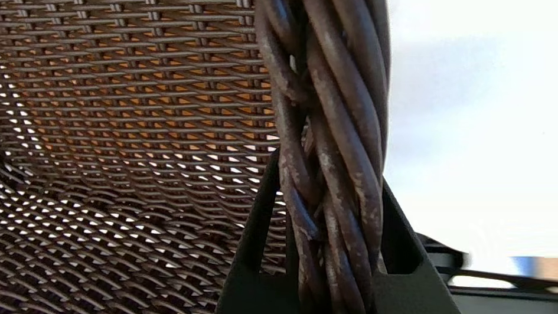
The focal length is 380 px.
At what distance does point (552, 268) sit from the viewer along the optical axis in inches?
12.74

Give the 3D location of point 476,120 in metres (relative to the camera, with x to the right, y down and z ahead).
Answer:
(0.163, -0.030, 0.315)

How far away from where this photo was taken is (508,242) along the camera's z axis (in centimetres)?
33.3

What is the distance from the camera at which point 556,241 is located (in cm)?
31.6

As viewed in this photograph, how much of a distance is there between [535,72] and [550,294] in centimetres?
19.7

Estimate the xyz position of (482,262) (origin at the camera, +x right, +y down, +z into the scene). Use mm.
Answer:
(189, 98, 348)

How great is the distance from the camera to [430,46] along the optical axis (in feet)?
1.023

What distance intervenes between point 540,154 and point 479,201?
6.1 cm

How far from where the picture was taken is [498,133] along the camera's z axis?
310 mm

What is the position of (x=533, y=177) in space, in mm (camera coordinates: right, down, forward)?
(209, 17, 310)

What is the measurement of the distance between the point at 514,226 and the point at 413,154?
4.15 inches

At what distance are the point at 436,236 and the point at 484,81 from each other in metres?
0.147

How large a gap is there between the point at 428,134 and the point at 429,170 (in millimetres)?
34

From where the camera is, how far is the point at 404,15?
313 mm

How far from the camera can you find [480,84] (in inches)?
12.01

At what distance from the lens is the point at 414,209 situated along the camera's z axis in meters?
0.360

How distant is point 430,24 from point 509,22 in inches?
2.20

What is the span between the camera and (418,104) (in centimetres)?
33.0
